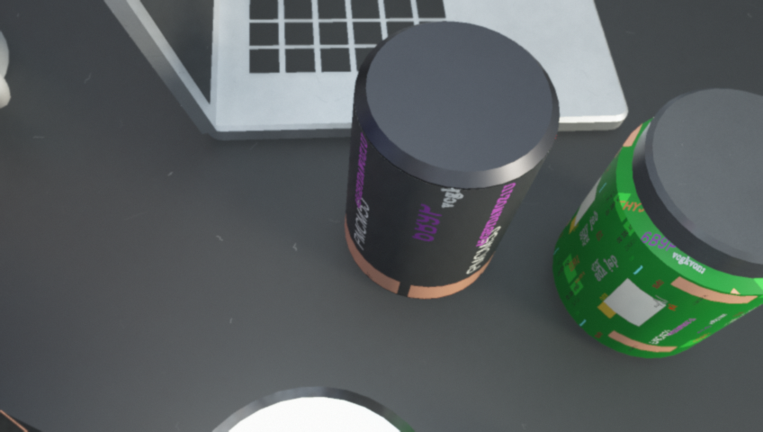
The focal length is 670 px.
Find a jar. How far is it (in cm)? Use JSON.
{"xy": [670, 229], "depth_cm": 23.0}
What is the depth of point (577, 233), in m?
0.29
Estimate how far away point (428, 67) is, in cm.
23.9
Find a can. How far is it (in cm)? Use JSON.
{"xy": [443, 153], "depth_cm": 22.2}
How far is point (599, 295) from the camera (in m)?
0.28
